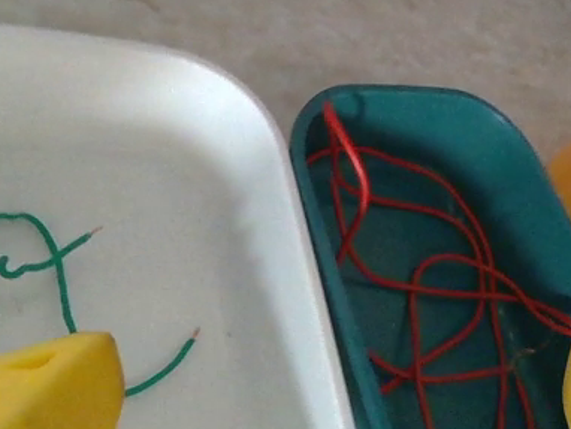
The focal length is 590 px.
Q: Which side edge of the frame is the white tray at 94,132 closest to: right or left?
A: left
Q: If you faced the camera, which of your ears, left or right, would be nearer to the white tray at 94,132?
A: right
